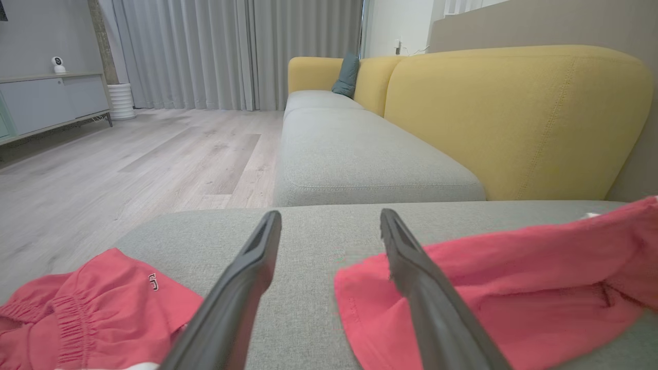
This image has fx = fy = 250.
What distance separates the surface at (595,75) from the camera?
About 50.2 centimeters from the camera.
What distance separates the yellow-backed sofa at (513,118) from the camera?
About 62.9 centimeters from the camera.
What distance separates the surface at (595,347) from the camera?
About 20.2 centimeters from the camera.
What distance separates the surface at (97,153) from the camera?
About 170.7 centimeters from the camera.
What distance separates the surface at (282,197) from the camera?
About 62.8 centimeters from the camera.
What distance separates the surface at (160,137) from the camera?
About 210.6 centimeters from the camera.
